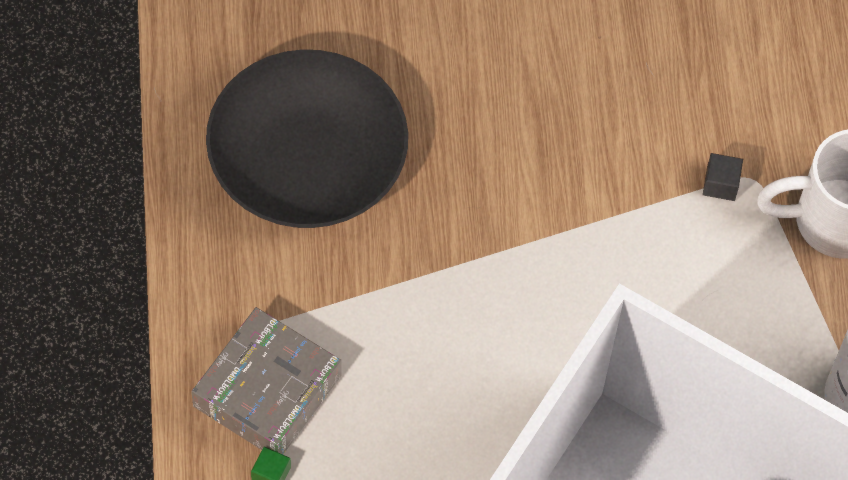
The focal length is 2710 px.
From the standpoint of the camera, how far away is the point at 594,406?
6.583 ft

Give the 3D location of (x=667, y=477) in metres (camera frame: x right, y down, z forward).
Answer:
(0.178, 0.174, 1.984)

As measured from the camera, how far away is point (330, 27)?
2.146 m

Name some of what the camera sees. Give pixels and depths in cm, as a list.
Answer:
- cube (722, 177): 206.8 cm
- box (266, 382): 197.7 cm

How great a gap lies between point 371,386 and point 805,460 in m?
0.328

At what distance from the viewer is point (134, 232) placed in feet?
9.874

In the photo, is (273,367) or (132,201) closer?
(273,367)

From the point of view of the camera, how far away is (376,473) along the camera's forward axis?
198.1 cm

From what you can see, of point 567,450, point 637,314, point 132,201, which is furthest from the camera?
point 132,201

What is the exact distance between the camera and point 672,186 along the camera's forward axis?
2.093 meters

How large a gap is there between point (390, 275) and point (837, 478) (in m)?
0.377

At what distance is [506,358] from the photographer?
6.643 ft

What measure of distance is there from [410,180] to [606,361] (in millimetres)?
242

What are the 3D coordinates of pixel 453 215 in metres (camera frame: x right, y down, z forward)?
(0.023, -0.019, 2.076)

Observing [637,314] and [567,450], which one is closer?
[637,314]

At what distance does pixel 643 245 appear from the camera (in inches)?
81.47

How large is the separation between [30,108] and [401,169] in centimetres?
111.2

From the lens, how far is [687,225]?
2.078 m
